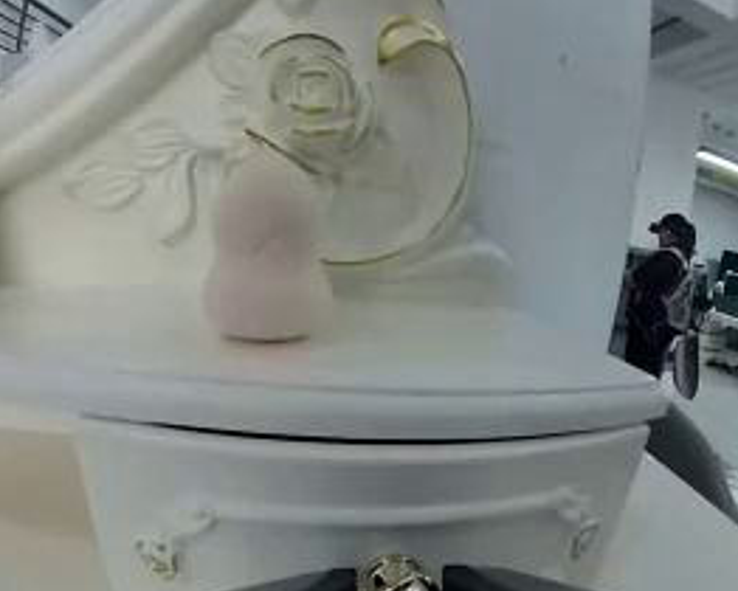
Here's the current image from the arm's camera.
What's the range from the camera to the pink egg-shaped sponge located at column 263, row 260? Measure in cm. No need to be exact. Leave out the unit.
12
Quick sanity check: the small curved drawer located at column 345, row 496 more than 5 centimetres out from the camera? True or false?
true
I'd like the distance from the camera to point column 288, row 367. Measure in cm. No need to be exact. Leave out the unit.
11
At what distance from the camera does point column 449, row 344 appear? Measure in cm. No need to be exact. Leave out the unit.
14
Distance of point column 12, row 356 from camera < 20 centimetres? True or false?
true
